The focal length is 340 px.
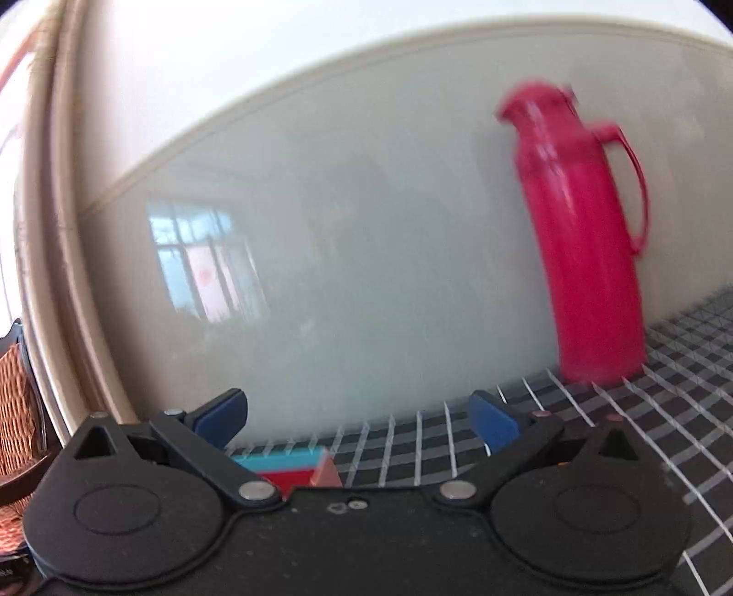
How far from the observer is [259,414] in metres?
0.559

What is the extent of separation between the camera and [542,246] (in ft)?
1.234

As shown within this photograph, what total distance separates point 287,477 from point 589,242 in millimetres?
431

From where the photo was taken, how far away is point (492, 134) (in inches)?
16.50

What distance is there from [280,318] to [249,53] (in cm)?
47.8

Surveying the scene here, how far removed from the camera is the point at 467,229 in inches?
17.77

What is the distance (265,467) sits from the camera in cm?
34.6

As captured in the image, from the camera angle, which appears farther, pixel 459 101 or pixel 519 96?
pixel 459 101

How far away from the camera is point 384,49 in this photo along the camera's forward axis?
0.417 metres

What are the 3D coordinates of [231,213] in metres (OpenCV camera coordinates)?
(-0.207, -0.159, 0.510)

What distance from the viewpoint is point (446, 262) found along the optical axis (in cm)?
46.5

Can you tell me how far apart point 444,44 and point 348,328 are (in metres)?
0.480

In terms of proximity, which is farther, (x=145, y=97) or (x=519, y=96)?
(x=145, y=97)

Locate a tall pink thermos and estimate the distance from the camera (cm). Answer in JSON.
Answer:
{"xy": [586, 247], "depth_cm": 32.3}

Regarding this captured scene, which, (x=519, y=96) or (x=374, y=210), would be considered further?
(x=374, y=210)

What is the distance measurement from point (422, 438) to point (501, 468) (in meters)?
0.363

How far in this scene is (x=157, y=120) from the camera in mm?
505

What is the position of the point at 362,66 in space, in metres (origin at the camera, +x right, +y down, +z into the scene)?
(0.006, -0.382, 0.431)
